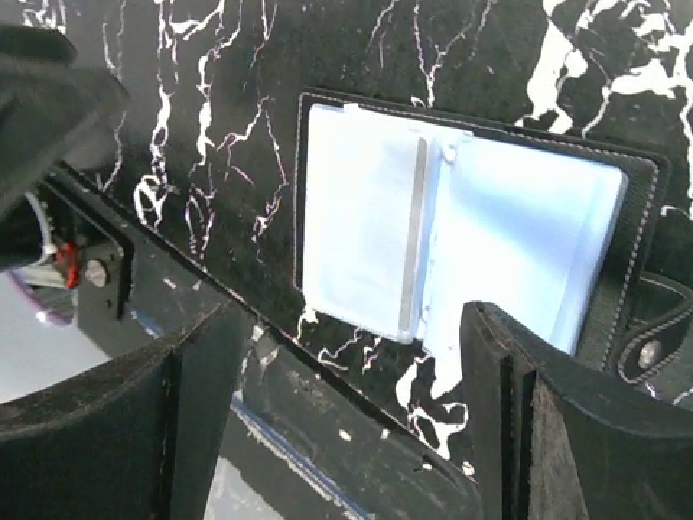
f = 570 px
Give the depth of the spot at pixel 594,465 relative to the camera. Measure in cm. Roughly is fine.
It's roughly 6 cm from the lens.
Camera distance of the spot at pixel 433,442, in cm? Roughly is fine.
About 27 cm.
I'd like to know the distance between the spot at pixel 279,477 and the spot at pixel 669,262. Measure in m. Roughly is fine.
About 0.26 m, straight-line.
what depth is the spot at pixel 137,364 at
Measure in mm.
The camera is 99 mm from the spot at pixel 137,364.
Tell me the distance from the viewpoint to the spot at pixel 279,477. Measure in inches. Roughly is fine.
It's about 14 in away.
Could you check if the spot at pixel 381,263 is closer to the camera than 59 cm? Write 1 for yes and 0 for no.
1
